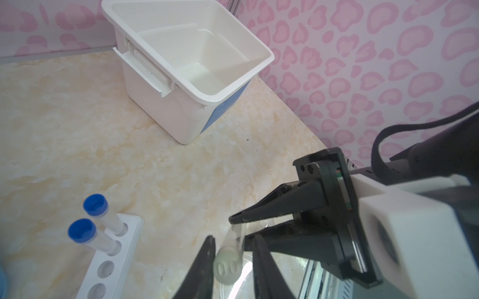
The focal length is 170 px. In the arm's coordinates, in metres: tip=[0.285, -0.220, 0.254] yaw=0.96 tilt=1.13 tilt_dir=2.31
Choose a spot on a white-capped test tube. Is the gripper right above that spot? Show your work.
White-capped test tube: at (227, 266)
Going straight down, the gripper lands at: (166, 266)
Gap right in the image ≈ -0.003 m
Gap up in the image ≈ -0.010 m
Image right, in the arm's axes = (cos(yaw), sin(yaw)) = (cos(0.96), sin(0.96)) = (0.574, 0.819)
Image up, in the arm's axes = (-sin(yaw), cos(yaw)) = (-0.819, 0.574)
Move = gap right * image right + gap up * image up = -0.003 * (0.574, 0.819) + (-0.010) * (-0.819, 0.574) = (0.006, -0.008) m
New position = tip + move = (0.285, -0.220) + (0.006, -0.008) = (0.291, -0.228) m
Distance to move = sqrt(0.006^2 + (-0.008)^2) = 0.010 m
Lined up (within 0.02 m)? 0.010 < 0.02, so yes
